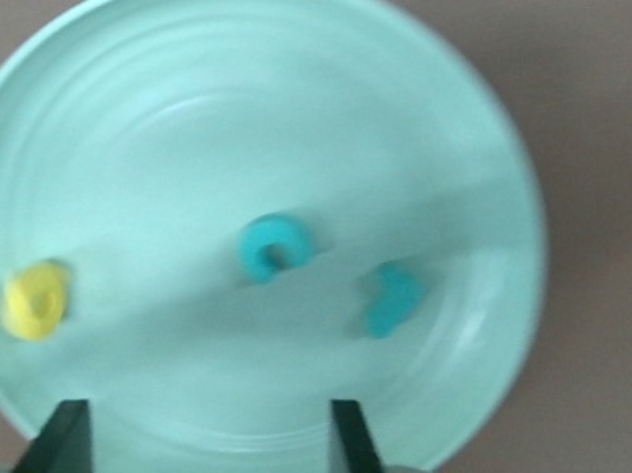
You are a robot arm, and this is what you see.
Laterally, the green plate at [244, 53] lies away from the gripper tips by 9 millimeters right.
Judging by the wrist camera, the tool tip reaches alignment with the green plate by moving up.
